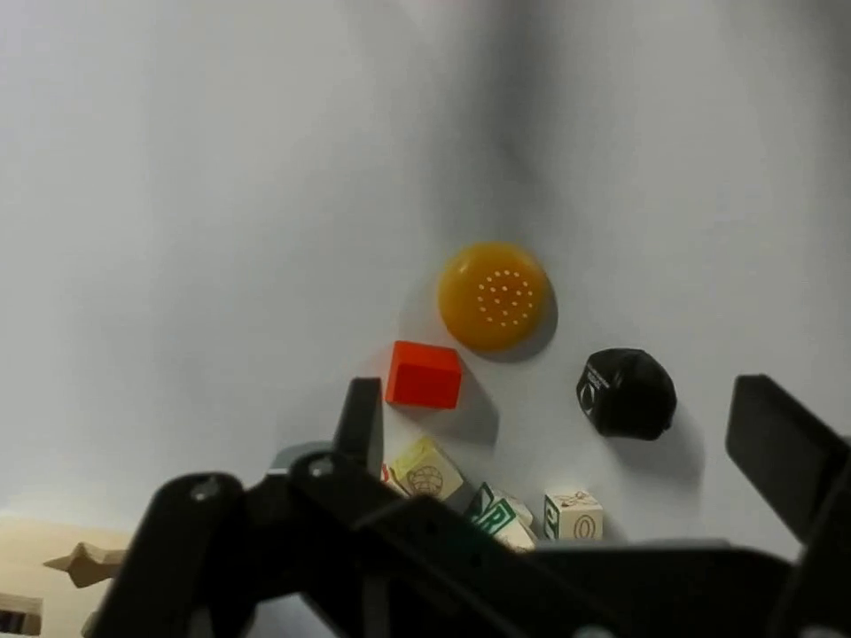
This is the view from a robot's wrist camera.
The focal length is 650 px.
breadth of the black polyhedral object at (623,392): 2.4 inches.
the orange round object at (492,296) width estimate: 2.7 inches.
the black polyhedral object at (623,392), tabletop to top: 1.8 inches.
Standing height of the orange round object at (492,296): 0.7 inches.
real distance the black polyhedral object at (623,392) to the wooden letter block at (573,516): 3.6 inches.
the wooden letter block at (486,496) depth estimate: 16.6 inches.
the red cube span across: 1.6 inches.
